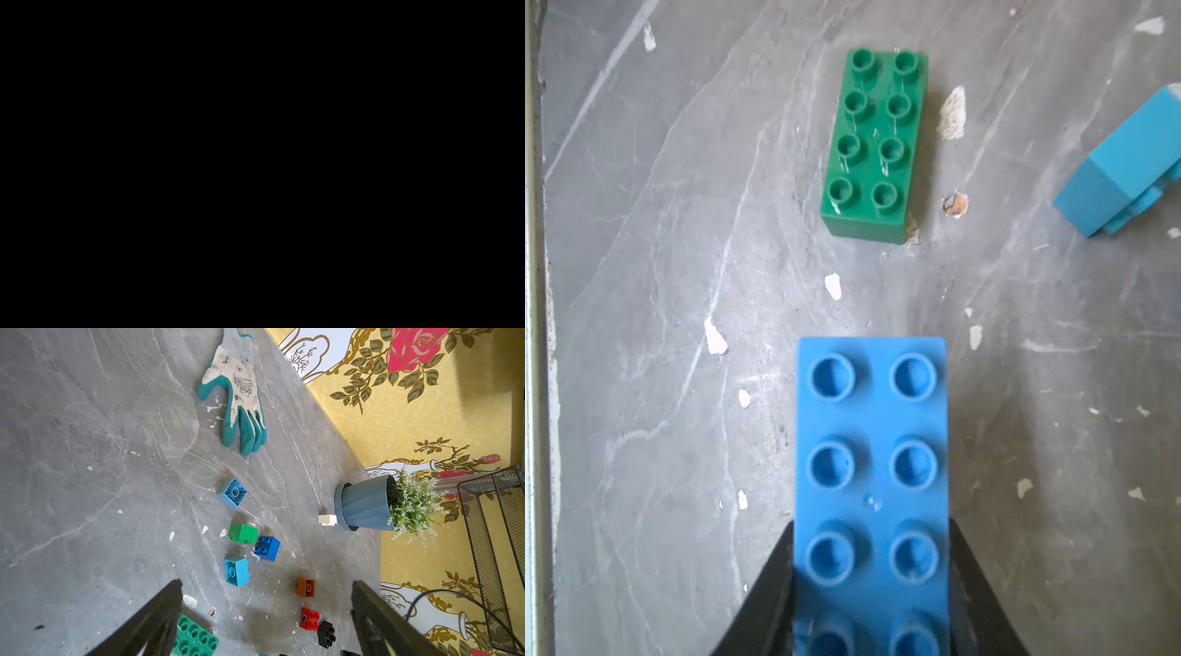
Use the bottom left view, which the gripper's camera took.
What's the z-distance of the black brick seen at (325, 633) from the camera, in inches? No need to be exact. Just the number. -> 15
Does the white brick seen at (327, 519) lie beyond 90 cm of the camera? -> No.
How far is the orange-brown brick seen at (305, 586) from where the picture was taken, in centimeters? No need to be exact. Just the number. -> 35
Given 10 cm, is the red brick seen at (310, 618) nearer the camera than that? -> No.
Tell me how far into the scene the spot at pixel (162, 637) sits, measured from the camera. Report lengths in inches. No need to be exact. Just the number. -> 3
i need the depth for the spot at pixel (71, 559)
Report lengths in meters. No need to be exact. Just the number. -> 0.17
